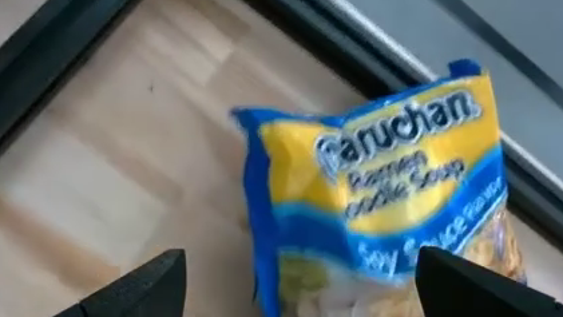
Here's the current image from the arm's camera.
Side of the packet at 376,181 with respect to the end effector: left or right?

The lateral correction needed for the packet at 376,181 is to the right.

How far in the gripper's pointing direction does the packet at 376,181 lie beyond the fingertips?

Along the tool axis, the packet at 376,181 sits beyond the tool tip by 0.073 meters.

